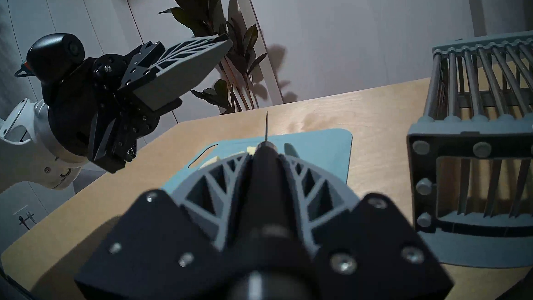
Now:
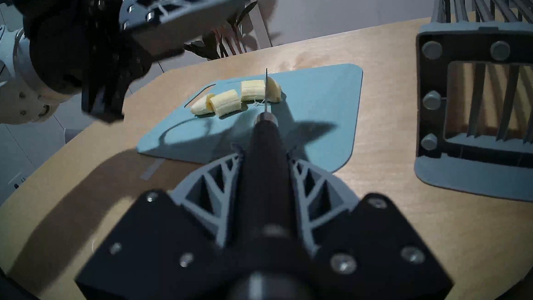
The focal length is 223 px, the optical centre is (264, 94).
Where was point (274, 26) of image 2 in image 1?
[283, 75]
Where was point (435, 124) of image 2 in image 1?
[429, 204]
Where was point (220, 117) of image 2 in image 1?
hidden
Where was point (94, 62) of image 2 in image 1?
moved
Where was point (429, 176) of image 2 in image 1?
hidden
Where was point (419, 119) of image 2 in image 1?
[414, 201]
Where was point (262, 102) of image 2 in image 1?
hidden
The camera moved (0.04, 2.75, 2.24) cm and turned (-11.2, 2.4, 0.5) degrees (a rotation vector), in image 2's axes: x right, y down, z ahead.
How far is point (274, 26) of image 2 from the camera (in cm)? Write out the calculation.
Same point in image 1: (283, 75)
Lens distortion: small
Without the rotation = (283, 75) rotated by (11.2, -2.4, -0.5) degrees = (274, 30)
Shift in y = 30 - 26 = 4 px, too small to triangulate
Depth ~ 168.1 cm
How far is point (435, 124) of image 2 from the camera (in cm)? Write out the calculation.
Same point in image 1: (429, 204)
Lens distortion: too large to triangulate
Depth ~ 12.4 cm
